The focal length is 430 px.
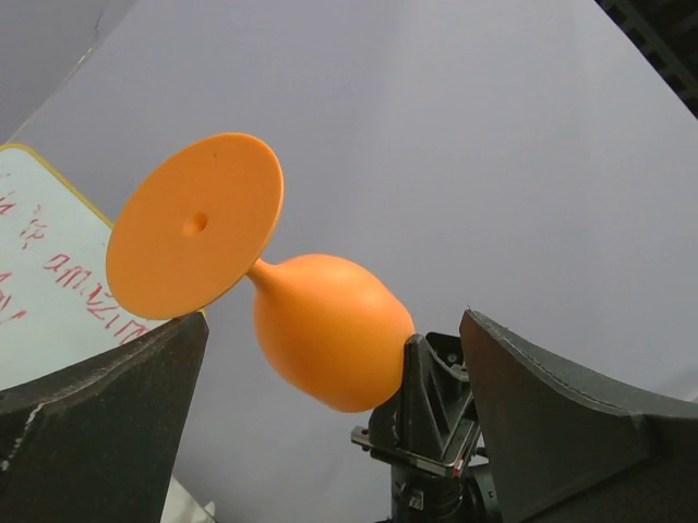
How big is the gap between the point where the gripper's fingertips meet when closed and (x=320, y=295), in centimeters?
5.6

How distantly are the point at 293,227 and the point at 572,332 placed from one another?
0.450m

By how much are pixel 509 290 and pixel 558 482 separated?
0.590 metres

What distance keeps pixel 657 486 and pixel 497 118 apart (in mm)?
620

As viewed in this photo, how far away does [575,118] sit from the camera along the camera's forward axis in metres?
0.592

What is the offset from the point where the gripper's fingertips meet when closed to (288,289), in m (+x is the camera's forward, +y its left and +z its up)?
(0.045, 0.022, 0.009)

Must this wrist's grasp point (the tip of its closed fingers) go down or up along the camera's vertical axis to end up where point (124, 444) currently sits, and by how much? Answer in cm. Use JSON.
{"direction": "down", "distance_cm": 2.1}

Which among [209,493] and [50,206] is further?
[209,493]

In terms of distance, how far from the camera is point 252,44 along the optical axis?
0.634 meters

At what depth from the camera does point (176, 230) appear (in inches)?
5.80

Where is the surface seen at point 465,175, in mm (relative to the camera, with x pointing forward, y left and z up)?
(620, -163, 132)

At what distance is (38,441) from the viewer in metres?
0.070

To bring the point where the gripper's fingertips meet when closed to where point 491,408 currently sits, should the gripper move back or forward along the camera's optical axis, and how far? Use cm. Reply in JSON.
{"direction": "back", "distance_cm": 3.1}

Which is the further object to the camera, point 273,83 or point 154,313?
point 273,83

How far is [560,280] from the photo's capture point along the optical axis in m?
0.628

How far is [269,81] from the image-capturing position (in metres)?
0.637

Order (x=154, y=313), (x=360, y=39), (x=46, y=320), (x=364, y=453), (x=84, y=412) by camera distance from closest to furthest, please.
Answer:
1. (x=84, y=412)
2. (x=154, y=313)
3. (x=46, y=320)
4. (x=360, y=39)
5. (x=364, y=453)

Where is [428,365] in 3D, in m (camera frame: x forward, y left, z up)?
(0.270, -0.048, -0.062)

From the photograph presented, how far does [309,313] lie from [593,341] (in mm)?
585

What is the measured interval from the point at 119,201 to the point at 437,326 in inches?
21.70

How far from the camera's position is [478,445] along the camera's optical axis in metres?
0.336

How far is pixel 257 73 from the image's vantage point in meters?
0.638

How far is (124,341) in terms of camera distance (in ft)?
1.827

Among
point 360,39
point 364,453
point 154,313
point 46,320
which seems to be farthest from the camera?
point 364,453

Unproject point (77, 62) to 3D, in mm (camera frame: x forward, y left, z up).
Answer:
(666, 433, 322)

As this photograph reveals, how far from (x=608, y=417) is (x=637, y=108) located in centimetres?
66.9

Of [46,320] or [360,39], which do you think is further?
[360,39]
